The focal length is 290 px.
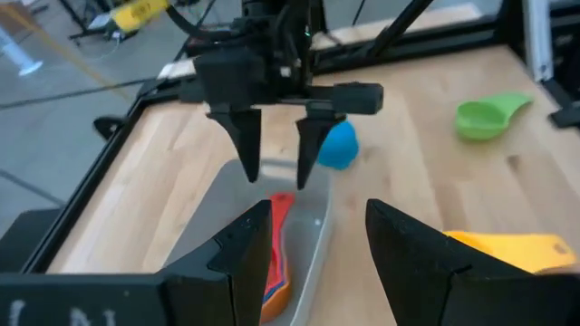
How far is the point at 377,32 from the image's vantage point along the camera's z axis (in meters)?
0.616

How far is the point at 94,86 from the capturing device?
119.64 inches

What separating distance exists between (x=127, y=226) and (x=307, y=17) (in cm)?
39.0

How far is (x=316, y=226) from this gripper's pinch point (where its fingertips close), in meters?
0.256

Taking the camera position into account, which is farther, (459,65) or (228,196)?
(459,65)

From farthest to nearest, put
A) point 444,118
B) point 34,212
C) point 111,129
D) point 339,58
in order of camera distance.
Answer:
point 34,212 → point 111,129 → point 339,58 → point 444,118

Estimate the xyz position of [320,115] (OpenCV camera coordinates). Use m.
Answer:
(0.022, -0.040, 0.231)

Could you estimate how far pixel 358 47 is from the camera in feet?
1.855

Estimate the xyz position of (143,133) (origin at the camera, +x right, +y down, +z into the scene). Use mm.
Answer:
(-301, -66, 591)

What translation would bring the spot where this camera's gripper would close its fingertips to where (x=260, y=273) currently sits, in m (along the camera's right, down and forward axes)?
(-0.019, 0.012, -0.025)

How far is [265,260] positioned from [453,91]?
47.2 centimetres

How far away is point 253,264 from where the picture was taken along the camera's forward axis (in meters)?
0.076

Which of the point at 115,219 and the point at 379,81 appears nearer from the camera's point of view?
the point at 115,219

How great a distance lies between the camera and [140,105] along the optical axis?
642 millimetres

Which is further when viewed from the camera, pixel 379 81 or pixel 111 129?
pixel 111 129

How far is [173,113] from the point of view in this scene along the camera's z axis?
2.015ft

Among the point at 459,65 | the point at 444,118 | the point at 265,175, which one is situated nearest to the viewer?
the point at 265,175

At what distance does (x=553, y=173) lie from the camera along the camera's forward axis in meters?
0.331

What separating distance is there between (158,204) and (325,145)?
10.69 inches

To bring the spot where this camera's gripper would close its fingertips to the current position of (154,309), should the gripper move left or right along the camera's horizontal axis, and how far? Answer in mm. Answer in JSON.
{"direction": "left", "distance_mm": 27}

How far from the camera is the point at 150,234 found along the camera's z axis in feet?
1.364

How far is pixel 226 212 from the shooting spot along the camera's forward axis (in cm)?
36.7

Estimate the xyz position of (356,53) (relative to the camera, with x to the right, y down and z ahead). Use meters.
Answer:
(0.121, -0.212, 0.551)

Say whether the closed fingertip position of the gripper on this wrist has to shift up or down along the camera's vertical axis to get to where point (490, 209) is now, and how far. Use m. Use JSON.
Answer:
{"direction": "down", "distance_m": 0.029}

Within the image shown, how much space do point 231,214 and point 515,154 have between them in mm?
361

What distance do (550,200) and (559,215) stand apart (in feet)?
0.062

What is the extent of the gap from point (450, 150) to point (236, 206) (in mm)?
290
